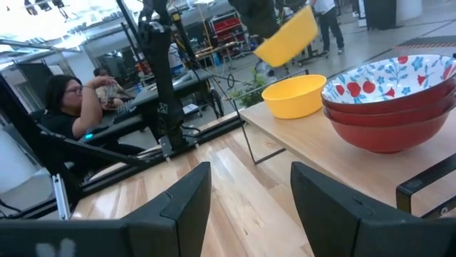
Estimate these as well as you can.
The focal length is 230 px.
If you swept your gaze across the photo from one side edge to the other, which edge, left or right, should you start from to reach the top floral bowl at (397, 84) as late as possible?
left
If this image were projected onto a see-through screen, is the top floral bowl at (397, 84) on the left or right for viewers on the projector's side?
right
